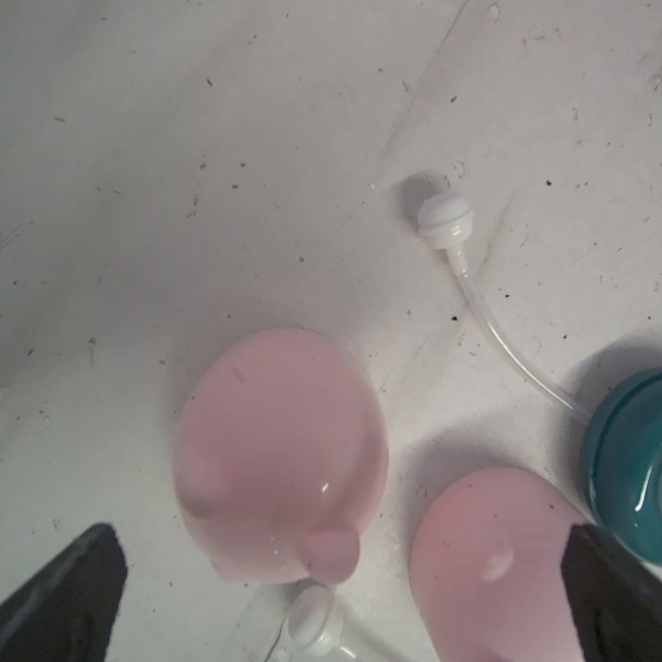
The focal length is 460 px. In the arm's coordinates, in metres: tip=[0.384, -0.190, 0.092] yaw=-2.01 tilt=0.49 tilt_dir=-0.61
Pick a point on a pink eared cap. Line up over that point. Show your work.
Pink eared cap: pixel (275, 455)
Where the gripper would land: (343, 491)
Offset right in the picture ≈ -0.018 m
Offset up in the picture ≈ 0.012 m
Picture right, in the arm's axes = (cos(yaw), sin(yaw)) = (cos(-2.01), sin(-2.01)) = (-0.425, -0.905)
Picture up, in the arm's axes = (-sin(yaw), cos(yaw)) = (0.905, -0.425)
Move = offset right × picture right + offset up × picture up = -0.018 × (-0.425, -0.905) + 0.012 × (0.905, -0.425) = (0.019, 0.011) m
Goal = tip + move = (0.384, -0.190) + (0.019, 0.011) = (0.403, -0.179) m
Distance to move = √(0.019² + 0.011²) = 0.022 m
Lined up before the move (within 0.02 m)? 0.022 ≥ 0.02, so no
